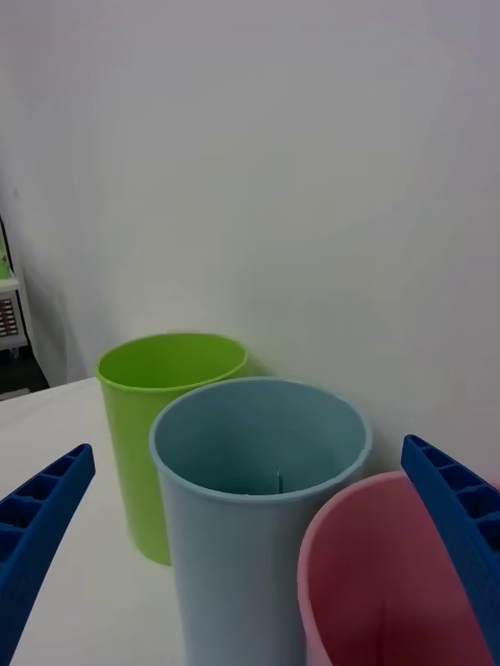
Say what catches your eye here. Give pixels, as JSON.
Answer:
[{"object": "blue bin", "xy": [260, 490]}]

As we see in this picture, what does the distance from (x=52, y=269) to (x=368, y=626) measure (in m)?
1.528

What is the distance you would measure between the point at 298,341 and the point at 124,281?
53.1 centimetres

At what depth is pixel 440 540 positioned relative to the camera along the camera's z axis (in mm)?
253

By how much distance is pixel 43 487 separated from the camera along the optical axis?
0.115m

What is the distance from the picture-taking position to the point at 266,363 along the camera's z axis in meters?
0.475

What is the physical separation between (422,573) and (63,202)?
120.7cm

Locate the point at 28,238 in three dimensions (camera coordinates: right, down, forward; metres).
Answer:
(-0.972, -0.437, 1.819)

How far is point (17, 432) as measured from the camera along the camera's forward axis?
2.376ft

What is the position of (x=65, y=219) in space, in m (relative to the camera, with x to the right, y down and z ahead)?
(-0.515, -0.335, 1.162)

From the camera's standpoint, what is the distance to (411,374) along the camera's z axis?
314mm

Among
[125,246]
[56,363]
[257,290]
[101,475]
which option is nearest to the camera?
[257,290]

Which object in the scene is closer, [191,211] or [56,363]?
[191,211]

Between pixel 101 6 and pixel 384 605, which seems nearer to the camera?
pixel 384 605

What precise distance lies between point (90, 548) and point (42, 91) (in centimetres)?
114.3

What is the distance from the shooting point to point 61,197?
3.739 ft

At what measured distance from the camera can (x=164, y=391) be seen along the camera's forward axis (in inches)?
14.55

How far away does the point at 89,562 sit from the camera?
45.7 centimetres
